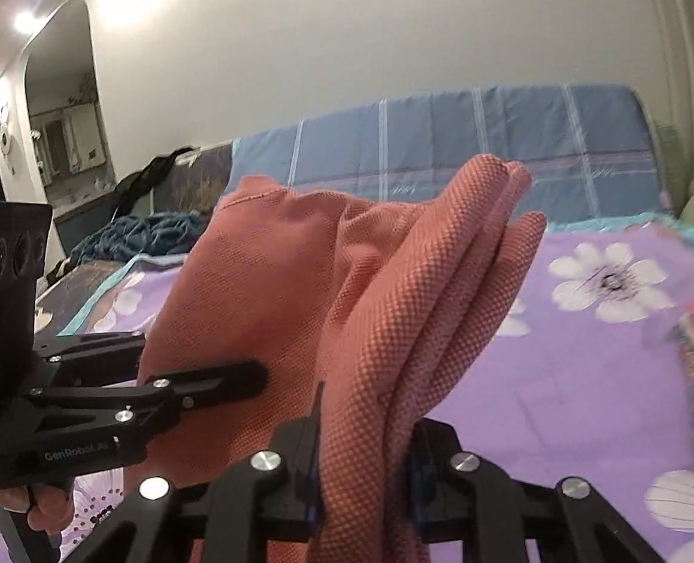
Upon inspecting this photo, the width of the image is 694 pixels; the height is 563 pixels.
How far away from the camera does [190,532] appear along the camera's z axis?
64 mm

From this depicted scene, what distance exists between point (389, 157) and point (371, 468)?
109.6 centimetres

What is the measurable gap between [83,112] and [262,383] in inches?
175.56

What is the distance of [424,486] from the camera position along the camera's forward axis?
0.076 meters

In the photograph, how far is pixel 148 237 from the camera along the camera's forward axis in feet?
4.026

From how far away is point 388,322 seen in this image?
3.90 inches

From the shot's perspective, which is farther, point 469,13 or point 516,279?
point 469,13

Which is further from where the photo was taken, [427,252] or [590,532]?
[427,252]

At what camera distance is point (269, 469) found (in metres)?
0.076

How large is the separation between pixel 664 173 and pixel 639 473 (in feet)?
3.647

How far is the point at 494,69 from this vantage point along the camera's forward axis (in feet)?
3.607

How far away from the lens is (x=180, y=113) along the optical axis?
152.1cm

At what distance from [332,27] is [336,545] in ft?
5.069

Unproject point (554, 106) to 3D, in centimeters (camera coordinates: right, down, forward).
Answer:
(64.9, -56.8, 93.8)

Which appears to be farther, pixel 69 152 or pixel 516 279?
pixel 69 152

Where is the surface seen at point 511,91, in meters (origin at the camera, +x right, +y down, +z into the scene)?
(0.520, -0.622, 0.992)

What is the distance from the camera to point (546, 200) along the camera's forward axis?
92.2 centimetres

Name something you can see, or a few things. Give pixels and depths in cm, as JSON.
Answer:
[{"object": "blue plaid pillow", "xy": [452, 140], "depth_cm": 103.6}]
